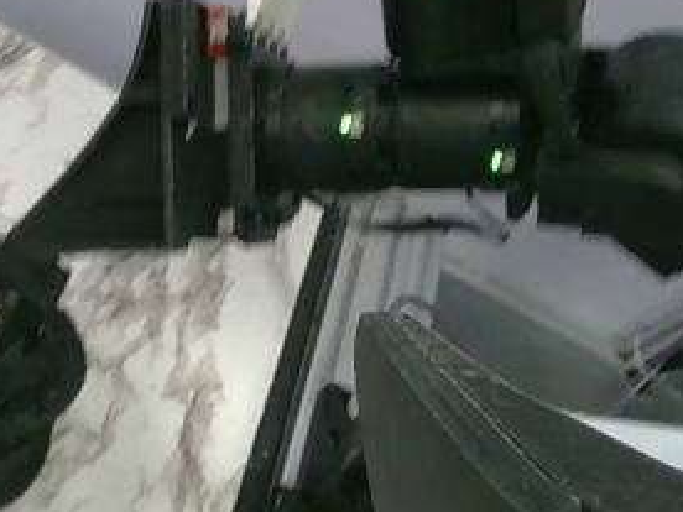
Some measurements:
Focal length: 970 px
> Is point x=6, y=307 located more distant from the camera compared to point x=137, y=270?
no
> Say how far point x=120, y=510 is from point x=330, y=349.
8.5 in
> Tell me the distance from the viewpoint to point x=280, y=33.
16.7 in
> depth from camera for point x=352, y=401
28.0 in
> Depth to point x=330, y=349, please.
28.9 in
